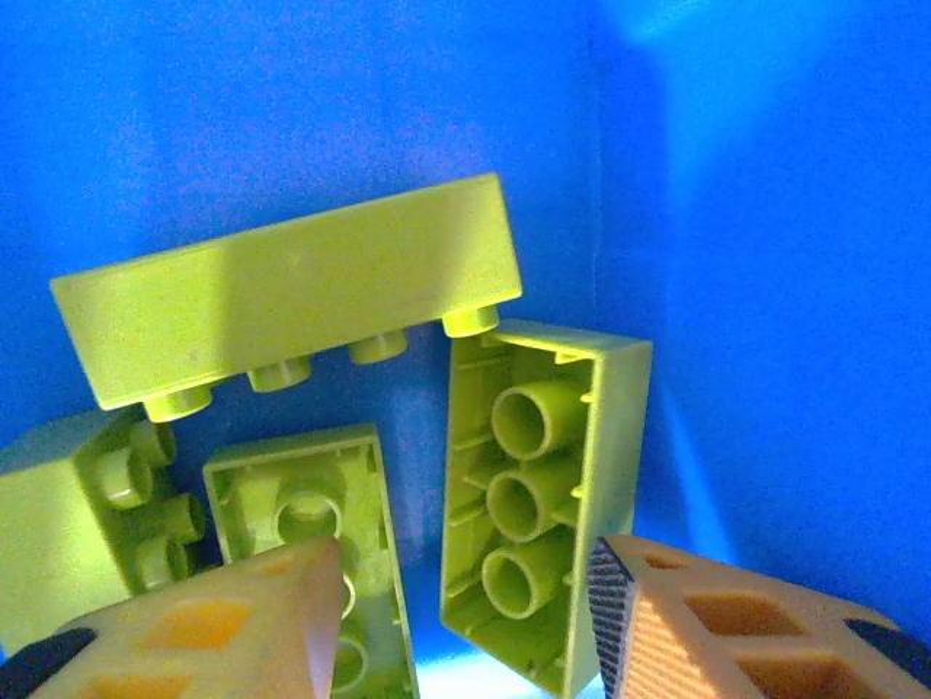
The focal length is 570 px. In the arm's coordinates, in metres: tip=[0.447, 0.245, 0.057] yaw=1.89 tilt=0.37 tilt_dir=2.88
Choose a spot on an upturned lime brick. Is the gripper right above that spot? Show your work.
Upturned lime brick: at (546, 481)
Where the gripper would land: (445, 515)
Error right in the image ≈ 0.015 m
Error up in the image ≈ 0.011 m
Image right, in the arm's axes = (cos(yaw), sin(yaw)) = (cos(1.89), sin(1.89)) = (-0.314, 0.949)
Image up, in the arm's axes = (-sin(yaw), cos(yaw)) = (-0.949, -0.314)
Move = error right × image right + error up × image up = 0.015 × (-0.314, 0.949) + 0.011 × (-0.949, -0.314) = (-0.015, 0.011) m
New position = tip + move = (0.447, 0.245) + (-0.015, 0.011) = (0.432, 0.256) m
Distance to move = √((-0.015)² + 0.011²) = 0.019 m
Lined up (within 0.02 m)? 0.019 < 0.02, so yes
